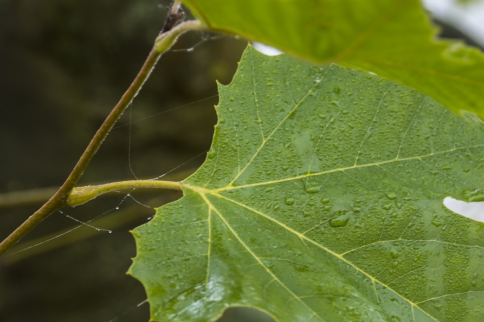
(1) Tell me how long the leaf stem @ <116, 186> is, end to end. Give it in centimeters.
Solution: 4.2 cm
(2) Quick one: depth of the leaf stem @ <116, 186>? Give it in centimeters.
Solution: 27.5 cm
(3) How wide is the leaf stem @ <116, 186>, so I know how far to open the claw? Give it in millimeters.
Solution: 3 mm
